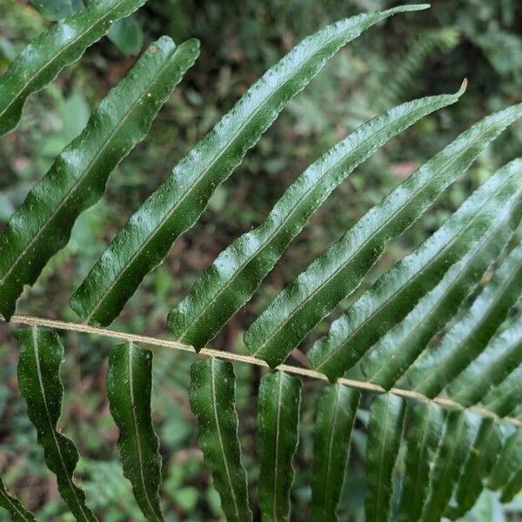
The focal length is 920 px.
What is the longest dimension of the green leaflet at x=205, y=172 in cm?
13 cm end to end.

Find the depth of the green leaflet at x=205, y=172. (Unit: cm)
Roughly 26 cm.

